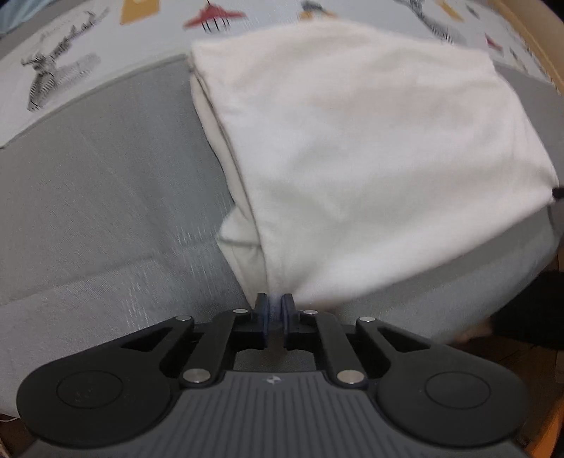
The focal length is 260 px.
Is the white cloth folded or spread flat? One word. Folded
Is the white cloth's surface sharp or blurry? Slightly blurry
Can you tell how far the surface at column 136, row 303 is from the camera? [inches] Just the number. 7.1
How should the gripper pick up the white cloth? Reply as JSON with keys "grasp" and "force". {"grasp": "pinch a folded edge", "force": "gentle"}
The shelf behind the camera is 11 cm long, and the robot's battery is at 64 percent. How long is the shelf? 11 cm
